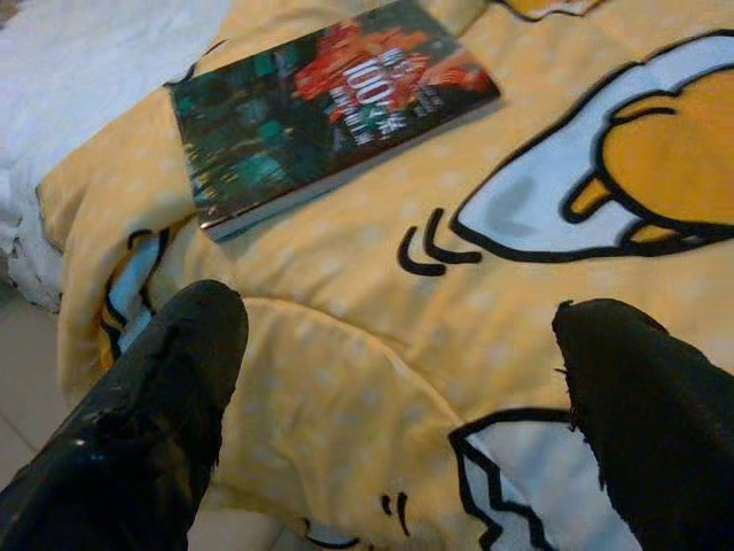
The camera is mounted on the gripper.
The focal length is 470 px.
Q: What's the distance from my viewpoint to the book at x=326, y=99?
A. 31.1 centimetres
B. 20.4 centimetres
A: A
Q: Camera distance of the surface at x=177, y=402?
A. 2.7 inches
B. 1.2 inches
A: A
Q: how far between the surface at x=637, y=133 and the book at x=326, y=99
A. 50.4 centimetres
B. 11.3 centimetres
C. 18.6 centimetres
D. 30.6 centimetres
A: C
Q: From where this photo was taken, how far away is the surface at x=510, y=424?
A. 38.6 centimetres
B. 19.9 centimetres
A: B
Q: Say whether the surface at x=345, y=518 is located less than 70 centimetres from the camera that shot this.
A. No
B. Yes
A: B
